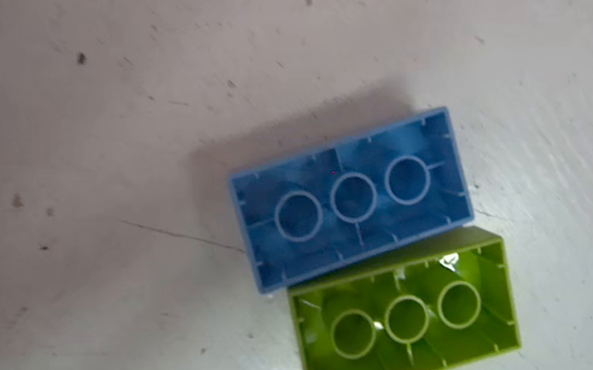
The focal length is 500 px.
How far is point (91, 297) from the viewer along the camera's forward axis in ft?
0.513

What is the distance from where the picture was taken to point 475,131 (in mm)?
161

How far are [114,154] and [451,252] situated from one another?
103mm

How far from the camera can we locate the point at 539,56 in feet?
0.528

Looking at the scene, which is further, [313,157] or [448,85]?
[448,85]

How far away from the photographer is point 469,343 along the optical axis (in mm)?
149

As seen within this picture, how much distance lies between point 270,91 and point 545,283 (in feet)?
0.361

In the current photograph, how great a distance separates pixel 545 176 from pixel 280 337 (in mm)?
101

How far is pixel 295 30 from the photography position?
0.505ft

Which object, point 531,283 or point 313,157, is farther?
point 531,283

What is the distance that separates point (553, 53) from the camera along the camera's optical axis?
0.161m

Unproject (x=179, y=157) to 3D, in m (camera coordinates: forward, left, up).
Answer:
(0.155, 0.035, 0.008)

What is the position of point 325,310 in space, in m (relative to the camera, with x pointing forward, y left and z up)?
(0.144, -0.009, -0.033)

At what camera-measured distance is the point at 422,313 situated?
5.70 inches

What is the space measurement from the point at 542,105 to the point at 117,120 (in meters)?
0.137

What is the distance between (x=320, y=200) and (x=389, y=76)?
46 millimetres

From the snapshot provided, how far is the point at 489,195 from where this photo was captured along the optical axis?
0.164 meters

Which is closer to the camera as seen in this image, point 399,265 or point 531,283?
point 399,265

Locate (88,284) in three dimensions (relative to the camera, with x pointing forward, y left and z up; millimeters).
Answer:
(156, 62, -27)

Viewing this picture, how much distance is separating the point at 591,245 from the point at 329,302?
0.096 metres

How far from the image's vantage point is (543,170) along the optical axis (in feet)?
0.541
